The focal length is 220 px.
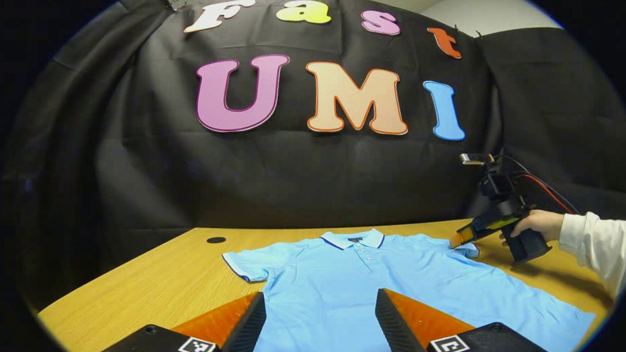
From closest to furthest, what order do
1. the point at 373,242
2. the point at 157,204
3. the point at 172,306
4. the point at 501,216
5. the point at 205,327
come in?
1. the point at 205,327
2. the point at 172,306
3. the point at 501,216
4. the point at 373,242
5. the point at 157,204

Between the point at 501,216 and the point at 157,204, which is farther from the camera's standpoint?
the point at 157,204

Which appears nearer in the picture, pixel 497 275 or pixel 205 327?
pixel 205 327

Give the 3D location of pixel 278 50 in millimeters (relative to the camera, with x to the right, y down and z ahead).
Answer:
(-121, -509, 646)

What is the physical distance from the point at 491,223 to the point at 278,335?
0.359m

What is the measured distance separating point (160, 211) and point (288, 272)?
0.575m

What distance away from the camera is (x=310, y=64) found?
2.141ft

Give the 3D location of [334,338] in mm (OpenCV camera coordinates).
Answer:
(20, 181, 158)

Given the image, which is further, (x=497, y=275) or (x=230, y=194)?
(x=230, y=194)

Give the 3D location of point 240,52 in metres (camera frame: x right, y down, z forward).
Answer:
(-0.256, -0.509, 0.635)

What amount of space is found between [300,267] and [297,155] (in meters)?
0.392

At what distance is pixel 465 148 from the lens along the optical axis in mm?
669

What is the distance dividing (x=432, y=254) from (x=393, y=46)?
827 mm

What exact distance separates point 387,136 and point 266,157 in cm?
38.4

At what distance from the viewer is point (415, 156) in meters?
0.666

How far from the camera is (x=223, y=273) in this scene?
31.7cm

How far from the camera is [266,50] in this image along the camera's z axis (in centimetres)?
64.2

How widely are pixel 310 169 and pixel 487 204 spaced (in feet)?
2.374

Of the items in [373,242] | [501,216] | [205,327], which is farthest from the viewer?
[373,242]

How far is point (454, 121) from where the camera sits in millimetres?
673

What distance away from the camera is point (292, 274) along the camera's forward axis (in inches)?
12.54

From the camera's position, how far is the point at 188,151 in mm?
625

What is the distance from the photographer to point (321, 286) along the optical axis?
27.5 cm
